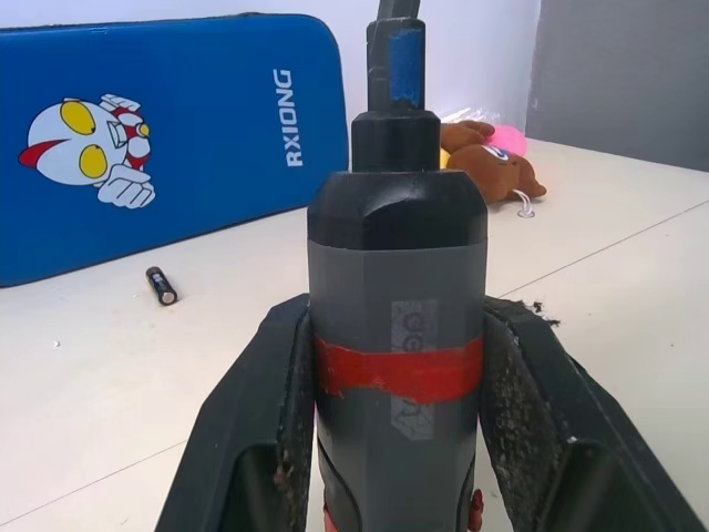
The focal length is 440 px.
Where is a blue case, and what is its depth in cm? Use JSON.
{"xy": [151, 133], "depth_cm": 36.4}
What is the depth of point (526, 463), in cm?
6.6
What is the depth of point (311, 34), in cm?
40.6
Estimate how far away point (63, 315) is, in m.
0.315
